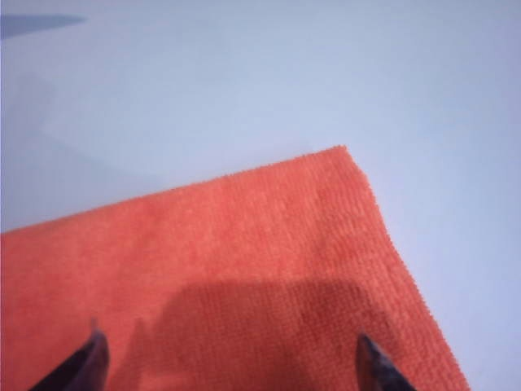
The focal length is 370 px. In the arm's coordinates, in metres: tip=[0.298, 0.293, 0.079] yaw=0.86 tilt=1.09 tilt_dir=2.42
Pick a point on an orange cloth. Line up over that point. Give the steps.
Orange cloth: pixel (236, 286)
Where the gripper would land: (237, 357)
Error right in the image ≈ -0.001 m
Error up in the image ≈ 0.024 m
Image right, in the arm's axes = (cos(yaw), sin(yaw)) = (cos(0.86), sin(0.86)) = (0.652, 0.758)
Image up, in the arm's axes = (-sin(yaw), cos(yaw)) = (-0.758, 0.652)
Move = error right · image right + error up · image up = -0.001 · (0.652, 0.758) + 0.024 · (-0.758, 0.652) = (-0.019, 0.015) m
Goal = tip + move = (0.298, 0.293) + (-0.019, 0.015) = (0.279, 0.308) m
Length of the move = √((-0.019)² + 0.015²) = 0.024 m
Lined up already (within 0.02 m)? 0.024 ≥ 0.02, so no
